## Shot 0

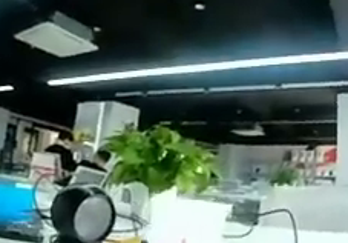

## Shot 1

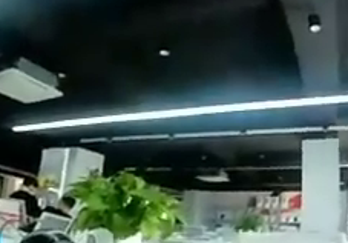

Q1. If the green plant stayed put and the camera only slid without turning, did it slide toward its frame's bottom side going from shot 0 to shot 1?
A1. No.

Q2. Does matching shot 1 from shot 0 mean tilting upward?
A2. Yes.

